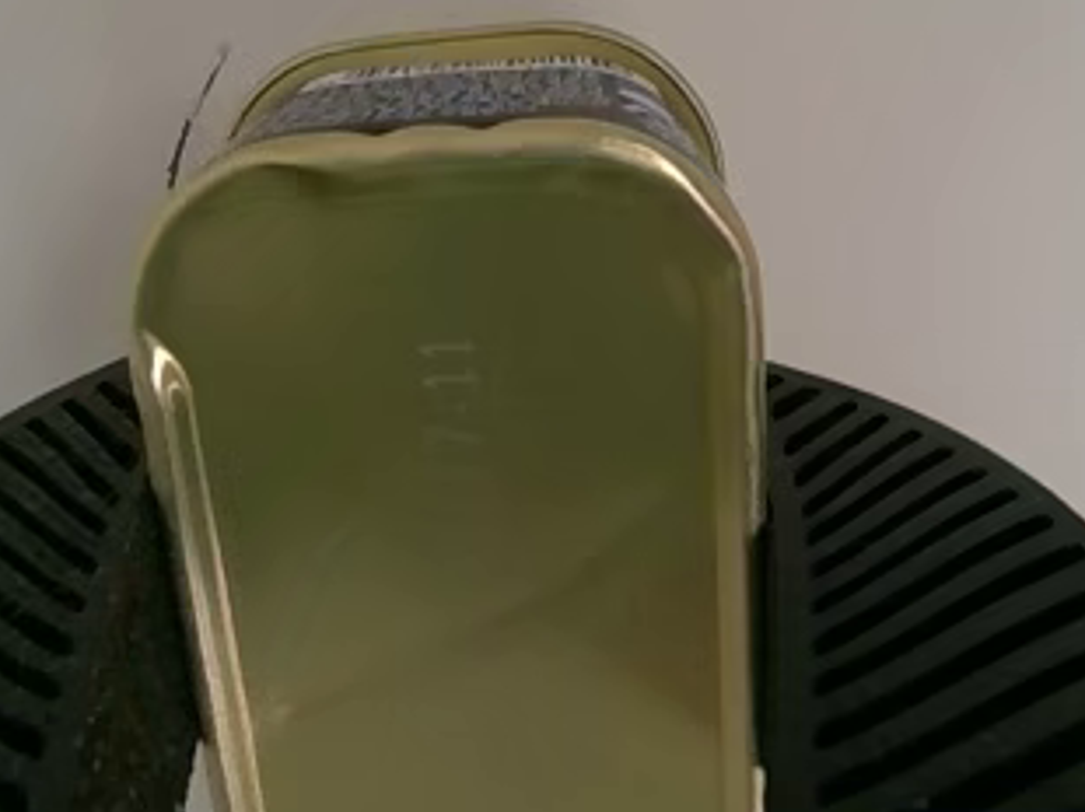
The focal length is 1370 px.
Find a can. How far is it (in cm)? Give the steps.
Pixel: (449, 337)
Endpoints: (180, 581), (749, 543)
Apparent size = sqrt((749 - 180)^2 + (581 - 543)^2) = 570 px
Actual size: about 4.6 cm
Depth = focal length * actual size / apparent size = 1370 * 4.6 / 570 = 11.1 cm
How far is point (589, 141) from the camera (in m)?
0.099
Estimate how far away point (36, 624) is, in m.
0.097
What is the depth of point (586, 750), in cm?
11.4
